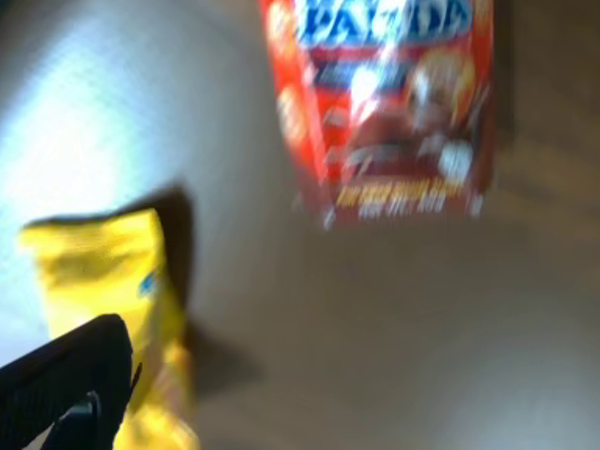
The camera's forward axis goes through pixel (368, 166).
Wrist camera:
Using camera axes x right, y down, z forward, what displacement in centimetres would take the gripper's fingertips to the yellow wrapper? [-11.1, 0.3, 11.5]
